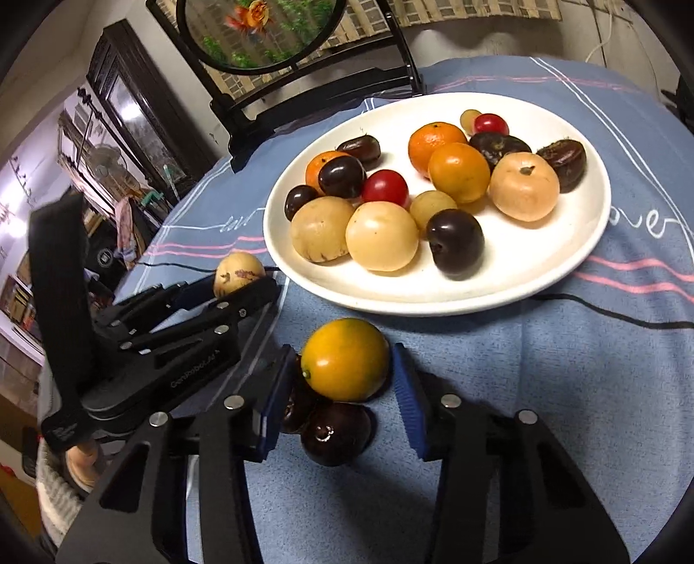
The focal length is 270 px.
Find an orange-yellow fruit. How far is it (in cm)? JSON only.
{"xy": [345, 359], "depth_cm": 10.2}
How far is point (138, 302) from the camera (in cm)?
14.3
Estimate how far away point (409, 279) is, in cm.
14.0
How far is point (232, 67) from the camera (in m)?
0.315
